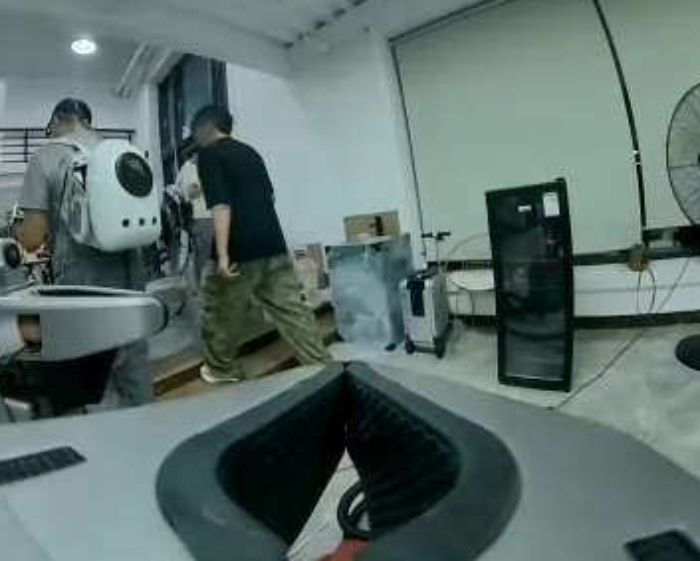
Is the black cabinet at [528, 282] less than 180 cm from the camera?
Yes
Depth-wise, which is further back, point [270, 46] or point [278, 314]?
Point [270, 46].
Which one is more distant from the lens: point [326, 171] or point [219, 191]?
It's point [326, 171].
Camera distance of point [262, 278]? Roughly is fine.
Close to 178 cm.
